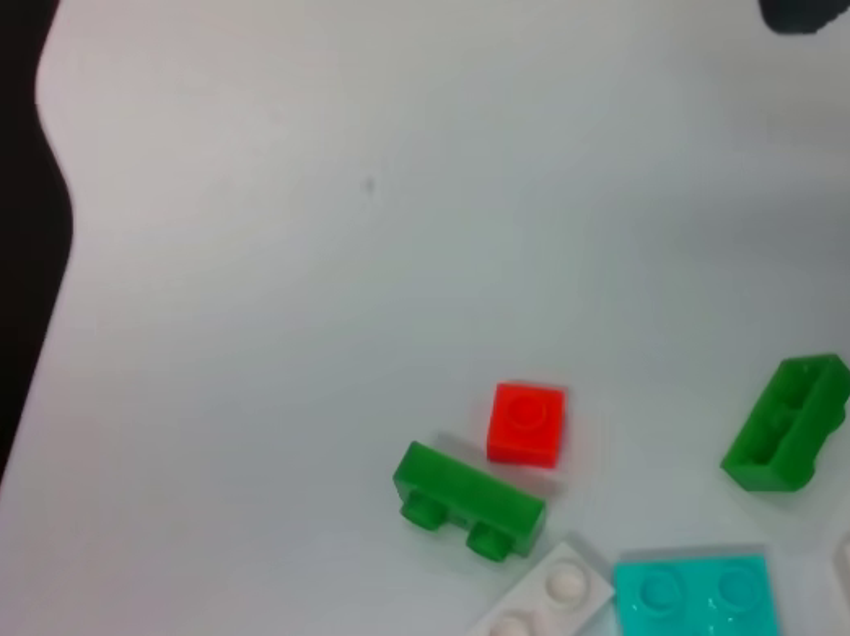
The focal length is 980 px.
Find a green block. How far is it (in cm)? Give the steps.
Location: (800, 407)
Endpoints: (754, 490), (833, 355)
Span in the image = √((833 - 754)² + (490 - 355)²) = 156 px
Real span ≈ 3.4 cm
Distance = focal length · real span / span in the image = 980 · 3.4 / 156 = 21.4 cm
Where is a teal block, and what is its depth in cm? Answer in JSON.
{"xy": [699, 622], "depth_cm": 19.9}
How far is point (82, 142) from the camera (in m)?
0.26
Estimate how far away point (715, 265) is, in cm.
24.2
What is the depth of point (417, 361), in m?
0.23
